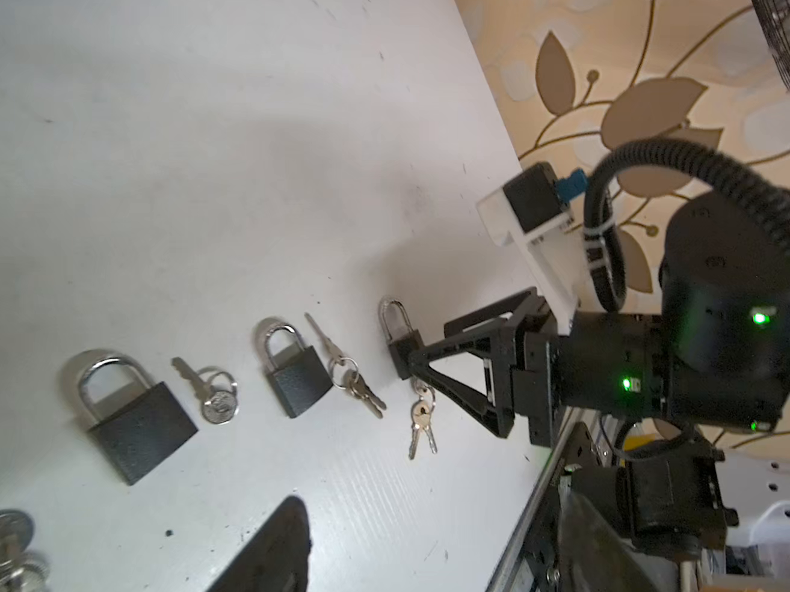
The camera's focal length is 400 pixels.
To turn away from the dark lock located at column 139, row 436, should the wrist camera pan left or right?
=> right
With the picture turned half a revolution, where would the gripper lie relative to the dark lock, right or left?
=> left
